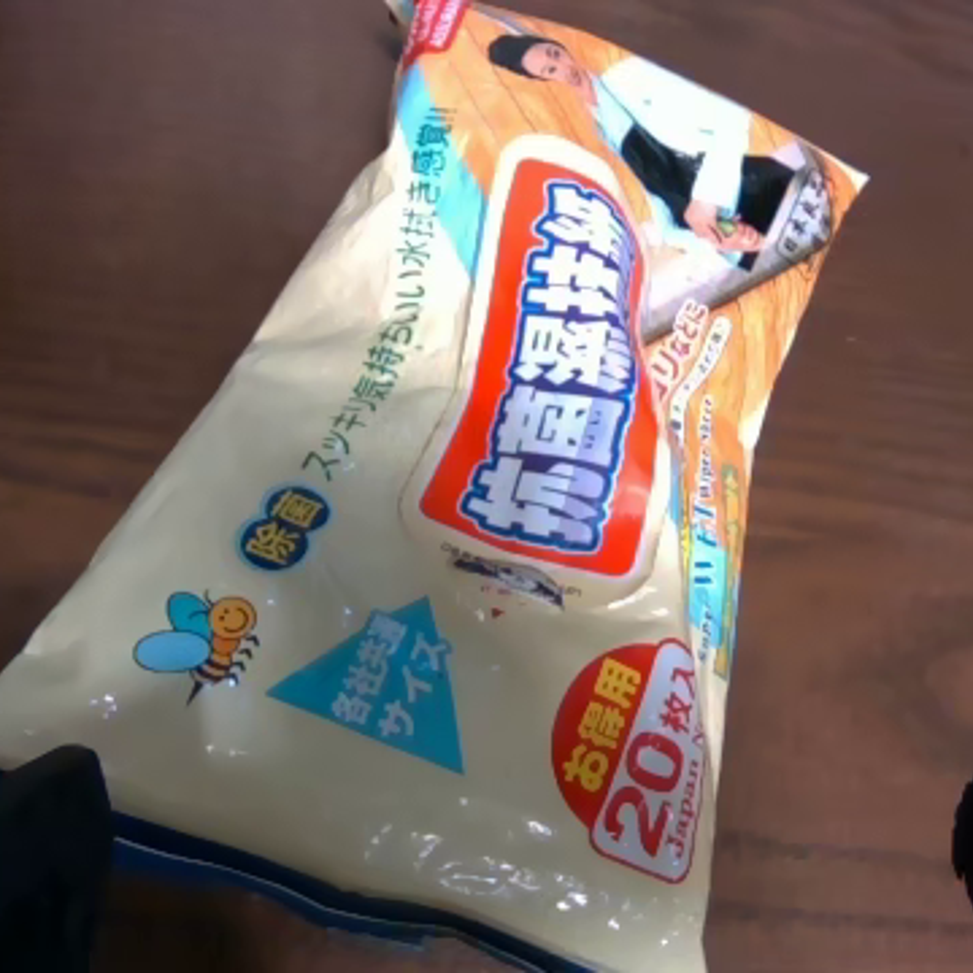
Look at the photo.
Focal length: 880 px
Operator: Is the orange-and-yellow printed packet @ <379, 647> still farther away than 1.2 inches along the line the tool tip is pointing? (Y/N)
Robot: Y
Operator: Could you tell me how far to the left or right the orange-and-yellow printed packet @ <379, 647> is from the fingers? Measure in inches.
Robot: 1.0 inches left, approximately.
